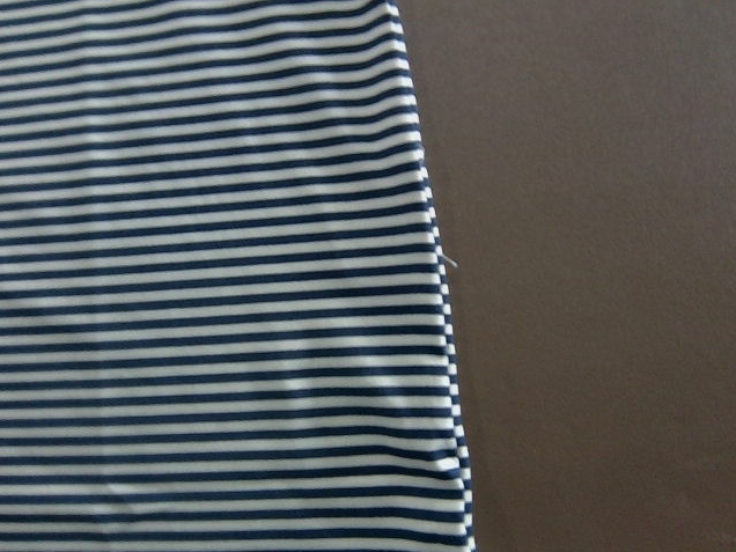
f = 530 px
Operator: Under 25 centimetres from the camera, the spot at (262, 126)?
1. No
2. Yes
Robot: 2.
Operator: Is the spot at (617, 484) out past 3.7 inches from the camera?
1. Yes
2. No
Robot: 1.
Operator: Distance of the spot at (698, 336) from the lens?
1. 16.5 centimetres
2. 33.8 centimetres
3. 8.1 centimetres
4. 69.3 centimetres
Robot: 1.
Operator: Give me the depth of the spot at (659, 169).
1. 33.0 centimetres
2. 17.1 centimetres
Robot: 2.
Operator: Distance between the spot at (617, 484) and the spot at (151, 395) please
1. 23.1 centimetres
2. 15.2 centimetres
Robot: 2.
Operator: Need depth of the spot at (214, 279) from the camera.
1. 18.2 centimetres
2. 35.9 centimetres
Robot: 1.
